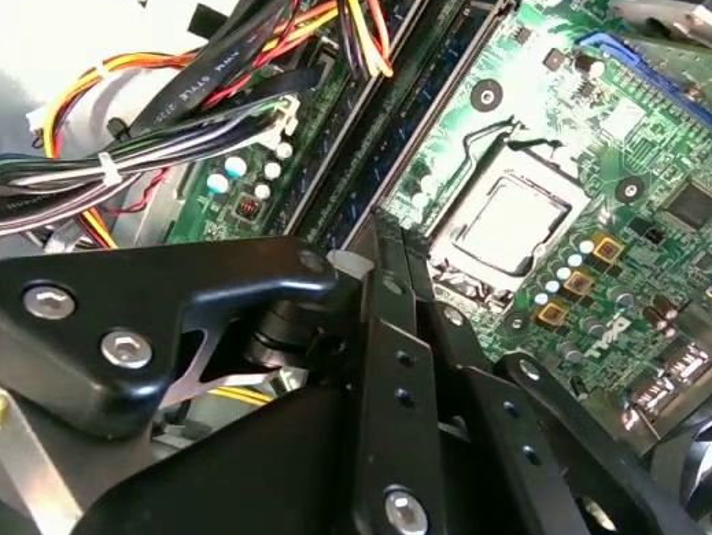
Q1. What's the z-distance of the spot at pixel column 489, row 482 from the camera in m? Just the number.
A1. 0.080

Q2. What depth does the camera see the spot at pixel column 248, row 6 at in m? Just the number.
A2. 0.125

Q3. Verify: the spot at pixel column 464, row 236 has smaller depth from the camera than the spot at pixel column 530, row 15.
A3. nope

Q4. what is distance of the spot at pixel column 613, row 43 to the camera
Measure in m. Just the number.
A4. 0.181

